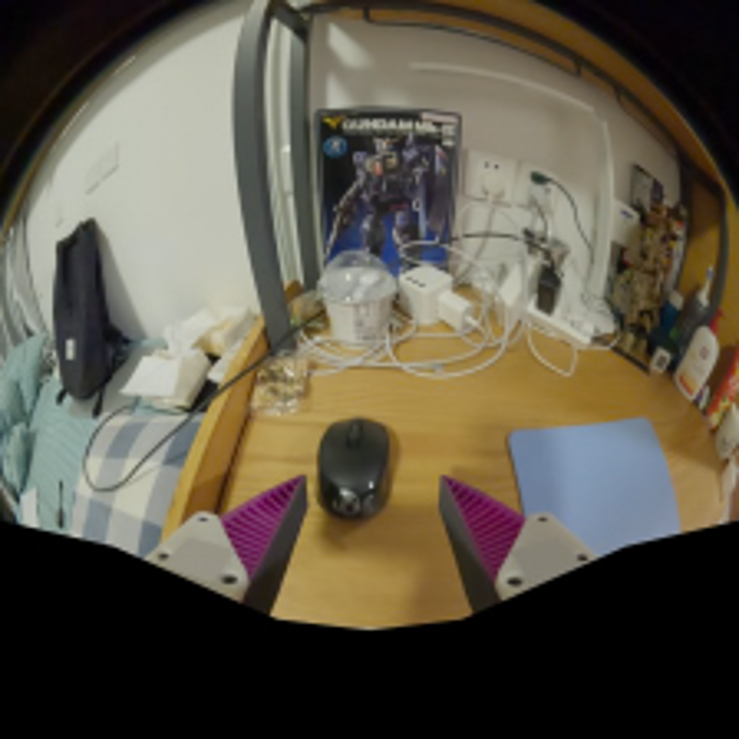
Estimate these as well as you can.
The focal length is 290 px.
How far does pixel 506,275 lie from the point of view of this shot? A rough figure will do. 358 mm
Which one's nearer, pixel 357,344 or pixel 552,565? pixel 552,565
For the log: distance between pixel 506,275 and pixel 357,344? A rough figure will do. 229 mm
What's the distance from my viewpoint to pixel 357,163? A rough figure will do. 315 mm
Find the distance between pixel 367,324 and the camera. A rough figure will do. 343 mm
